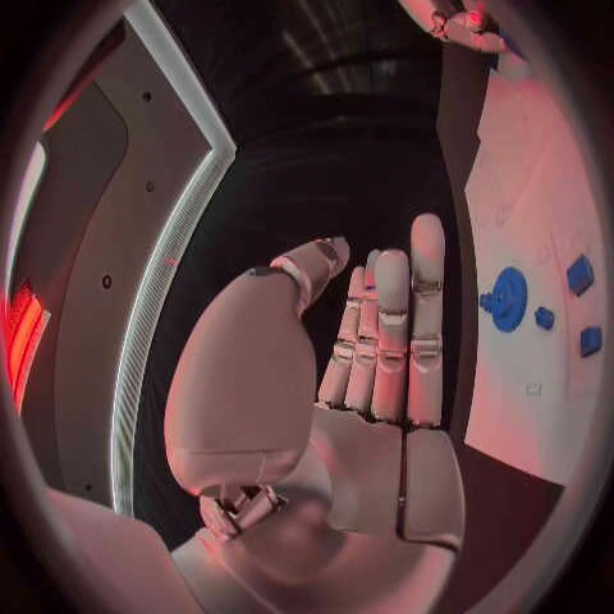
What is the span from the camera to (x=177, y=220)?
54.74 inches
